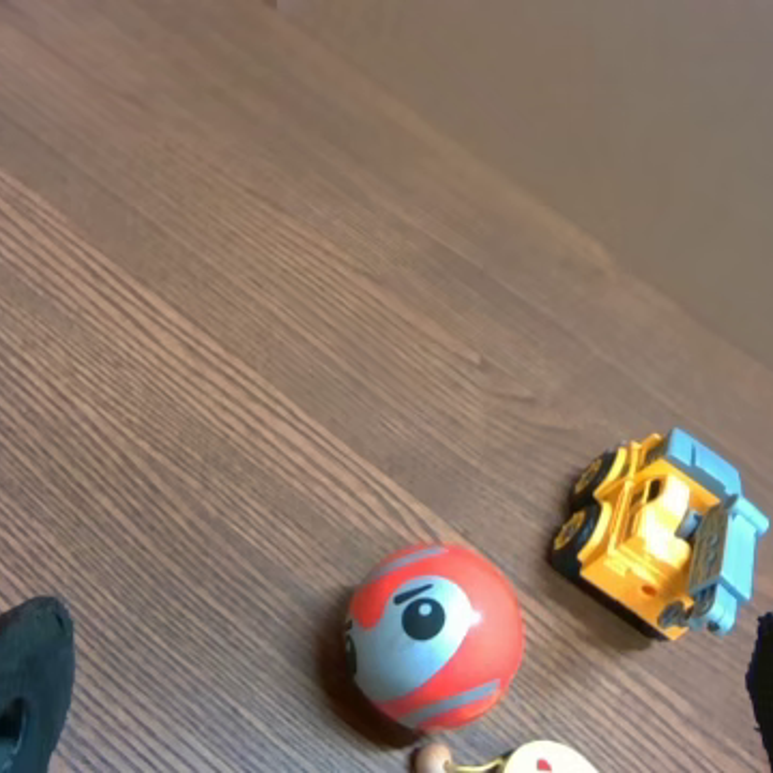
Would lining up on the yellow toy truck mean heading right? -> Yes
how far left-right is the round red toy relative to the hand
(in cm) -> 0.6 centimetres to the right
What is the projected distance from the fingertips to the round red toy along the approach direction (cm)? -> Around 8.4 centimetres
